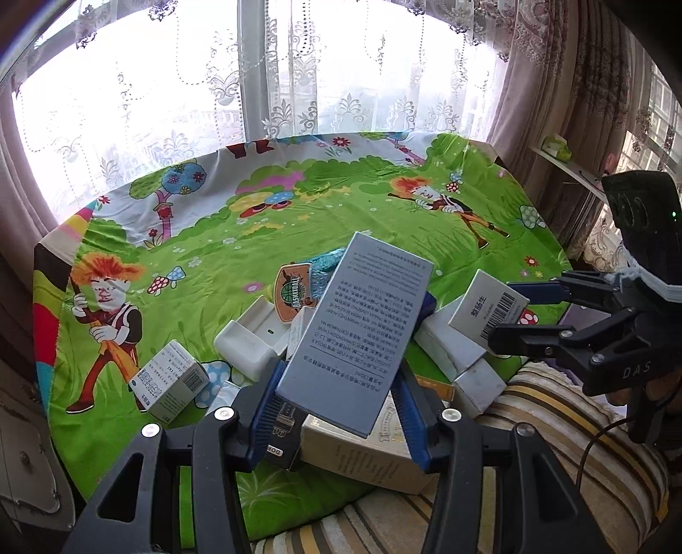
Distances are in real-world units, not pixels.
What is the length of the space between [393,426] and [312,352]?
0.329 feet

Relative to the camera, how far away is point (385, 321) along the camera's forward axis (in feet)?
0.35

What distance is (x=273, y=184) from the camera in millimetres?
498

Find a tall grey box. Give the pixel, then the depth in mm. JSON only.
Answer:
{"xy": [358, 328], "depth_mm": 106}

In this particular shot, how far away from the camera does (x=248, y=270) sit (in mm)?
334

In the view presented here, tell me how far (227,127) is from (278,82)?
17.4 cm

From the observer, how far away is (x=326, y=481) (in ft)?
0.59

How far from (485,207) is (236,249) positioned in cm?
48.8

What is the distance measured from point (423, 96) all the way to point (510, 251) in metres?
0.63

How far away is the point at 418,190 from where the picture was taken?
50.6 cm

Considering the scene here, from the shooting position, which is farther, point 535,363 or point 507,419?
point 535,363

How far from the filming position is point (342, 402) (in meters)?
0.10

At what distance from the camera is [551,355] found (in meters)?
0.10

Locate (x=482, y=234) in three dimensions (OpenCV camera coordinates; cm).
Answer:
(26.4, -10.9, 41.5)

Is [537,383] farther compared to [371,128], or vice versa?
[371,128]

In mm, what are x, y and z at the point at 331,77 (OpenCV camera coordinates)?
(-12, -568, 513)

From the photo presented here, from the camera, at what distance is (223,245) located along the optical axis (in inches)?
14.50

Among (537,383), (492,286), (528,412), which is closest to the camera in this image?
(492,286)
